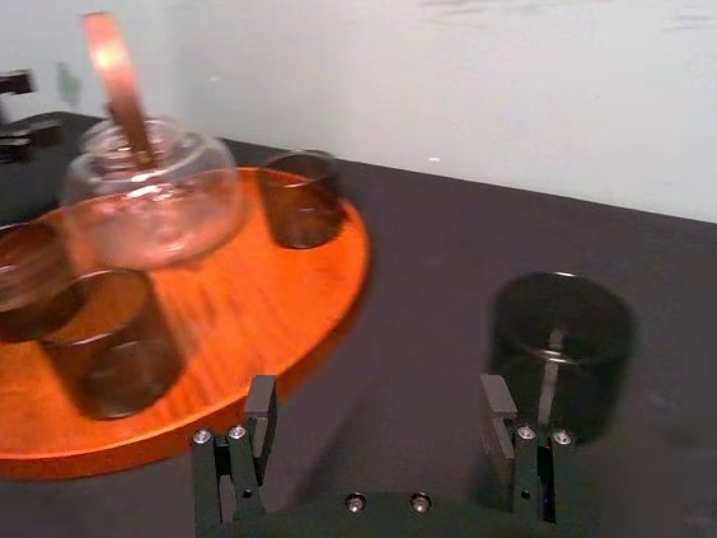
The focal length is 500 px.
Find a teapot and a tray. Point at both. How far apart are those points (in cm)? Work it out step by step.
Teapot: at (149, 201), depth: about 36.4 cm
Tray: at (267, 295), depth: about 35.6 cm
Gap in the image plane: about 11.1 cm
Depth gap = 36.4 - 35.6 = 0.8 cm
Straight-line distance = sqrt(gap in the image plane^2 + depth gap^2) = sqrt(11.1^2 + 0.8^2) = 11.1 cm
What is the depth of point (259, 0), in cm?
52.6
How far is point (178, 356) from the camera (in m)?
0.304
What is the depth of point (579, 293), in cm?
25.8
